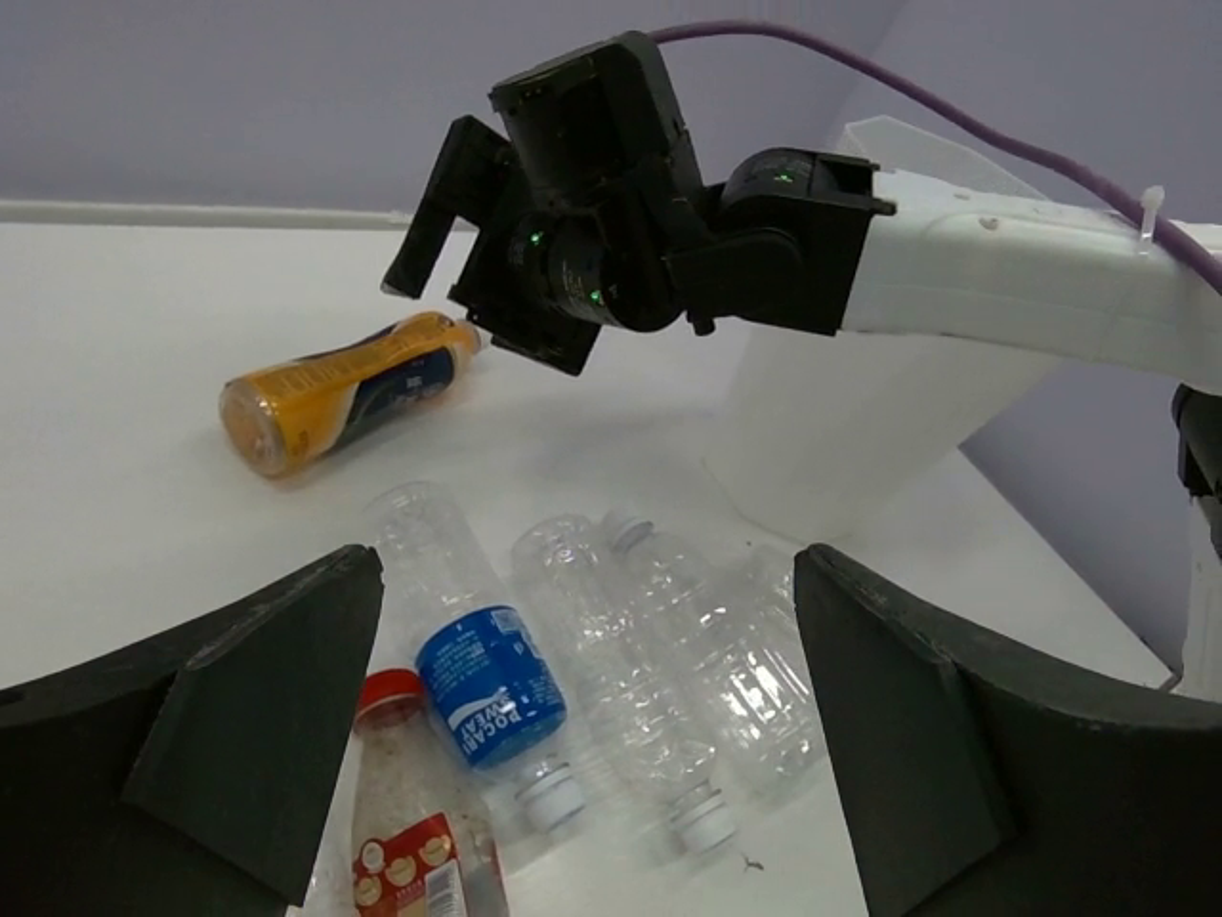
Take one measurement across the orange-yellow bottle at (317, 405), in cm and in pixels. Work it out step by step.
Physical size ≈ 19.9 cm
Edge pixels: (229, 441), (481, 340)
Size in the image = √((481 − 229)² + (441 − 340)²) = 271 px
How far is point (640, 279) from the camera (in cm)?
32.9
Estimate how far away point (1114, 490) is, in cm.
78.0
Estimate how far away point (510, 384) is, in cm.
63.5
